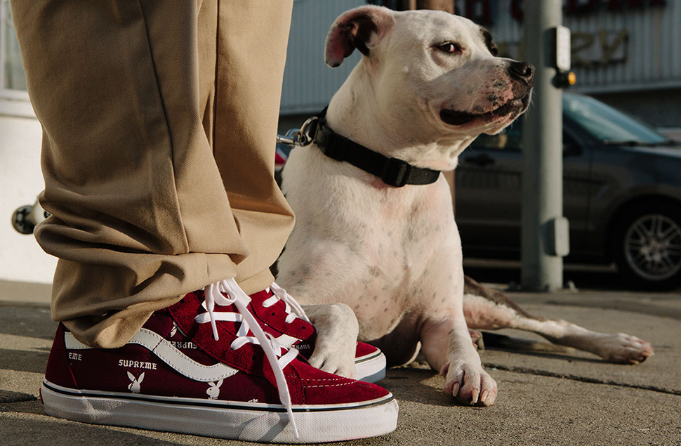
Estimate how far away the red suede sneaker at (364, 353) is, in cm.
153.0
